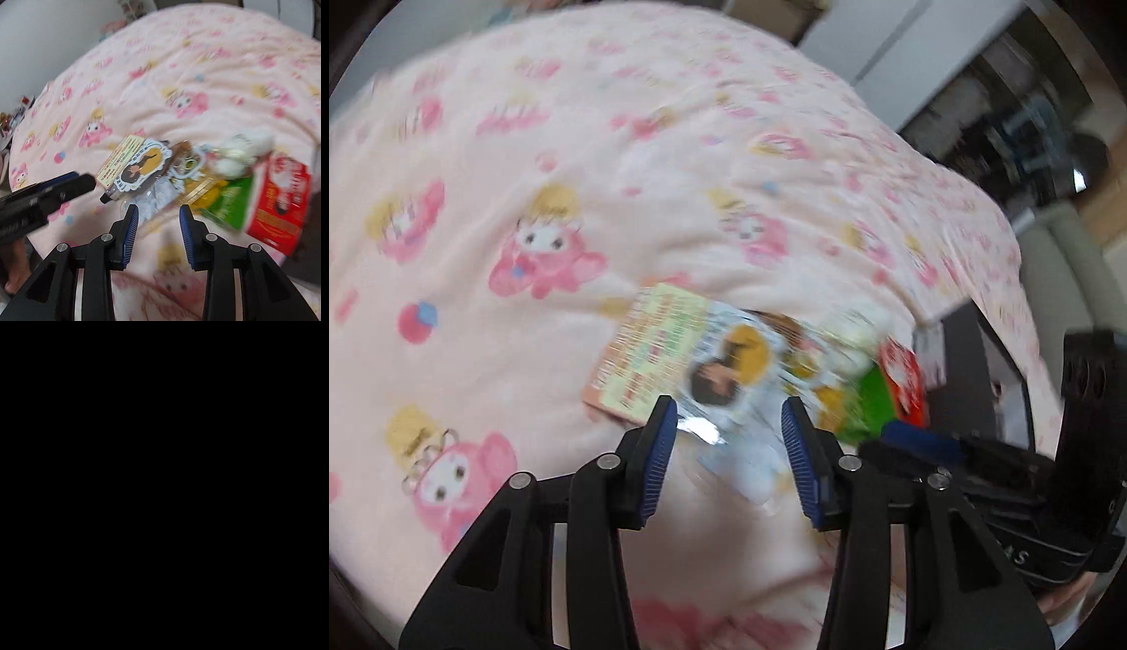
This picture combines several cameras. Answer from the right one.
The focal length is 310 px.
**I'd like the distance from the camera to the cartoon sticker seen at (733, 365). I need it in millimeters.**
About 208 millimeters.

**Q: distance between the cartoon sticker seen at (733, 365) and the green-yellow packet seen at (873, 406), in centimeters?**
About 15.6 centimeters.

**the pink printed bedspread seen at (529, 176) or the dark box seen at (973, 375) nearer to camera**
The pink printed bedspread.

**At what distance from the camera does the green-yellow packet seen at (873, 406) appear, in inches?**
About 10.4 inches.

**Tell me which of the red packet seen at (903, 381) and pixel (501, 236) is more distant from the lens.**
The red packet seen at (903, 381).

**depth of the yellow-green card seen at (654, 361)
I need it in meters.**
About 0.196 meters.

